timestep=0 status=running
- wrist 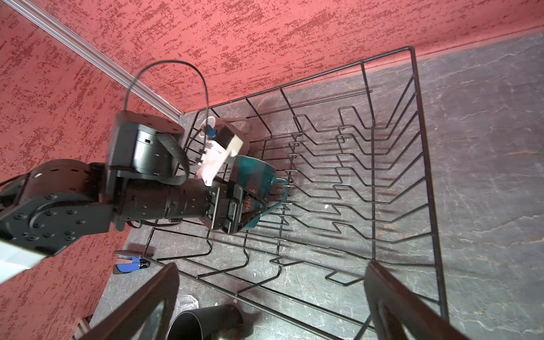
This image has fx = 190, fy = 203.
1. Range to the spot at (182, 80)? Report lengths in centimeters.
It's about 64.0 centimeters away.
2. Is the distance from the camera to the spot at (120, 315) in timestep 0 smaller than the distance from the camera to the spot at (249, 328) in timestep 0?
Yes
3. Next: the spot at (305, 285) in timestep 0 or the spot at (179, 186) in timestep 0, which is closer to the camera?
The spot at (179, 186) in timestep 0 is closer to the camera.
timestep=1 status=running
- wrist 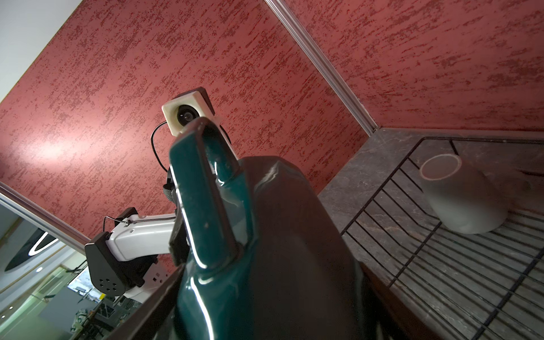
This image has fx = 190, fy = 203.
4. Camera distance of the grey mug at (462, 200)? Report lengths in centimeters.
Roughly 27.5 centimeters.
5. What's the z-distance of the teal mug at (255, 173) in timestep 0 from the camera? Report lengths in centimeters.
Its depth is about 32.3 centimeters.
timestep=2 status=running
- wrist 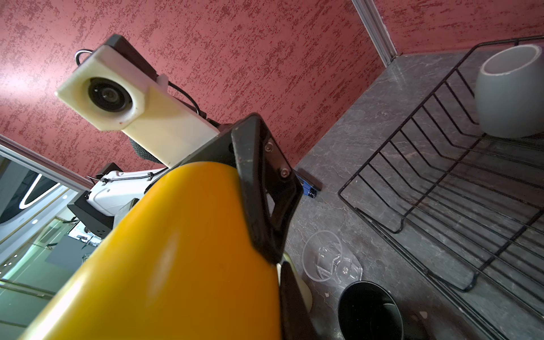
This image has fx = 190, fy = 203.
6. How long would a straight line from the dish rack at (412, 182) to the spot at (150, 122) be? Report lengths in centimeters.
About 45.5 centimeters.
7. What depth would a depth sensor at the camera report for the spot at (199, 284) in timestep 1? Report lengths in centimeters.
I'd say 6.2 centimeters.
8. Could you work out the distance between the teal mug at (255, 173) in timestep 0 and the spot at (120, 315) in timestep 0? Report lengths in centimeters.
26.2 centimeters or so.
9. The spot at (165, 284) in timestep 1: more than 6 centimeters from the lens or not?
Yes
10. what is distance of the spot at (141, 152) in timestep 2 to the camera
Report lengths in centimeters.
The spot at (141, 152) in timestep 2 sits about 17.5 centimeters away.
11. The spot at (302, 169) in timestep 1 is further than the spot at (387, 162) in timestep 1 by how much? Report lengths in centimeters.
It's 19.8 centimeters deeper.
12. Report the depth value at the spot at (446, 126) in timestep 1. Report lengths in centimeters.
The spot at (446, 126) in timestep 1 sits about 50.6 centimeters away.
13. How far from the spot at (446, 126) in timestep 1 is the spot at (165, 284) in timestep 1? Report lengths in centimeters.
Around 68.4 centimeters.
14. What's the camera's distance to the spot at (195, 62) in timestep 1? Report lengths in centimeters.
The camera is 64.0 centimeters from the spot at (195, 62) in timestep 1.
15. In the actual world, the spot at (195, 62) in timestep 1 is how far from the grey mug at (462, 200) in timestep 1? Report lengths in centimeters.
The distance is about 73.7 centimeters.
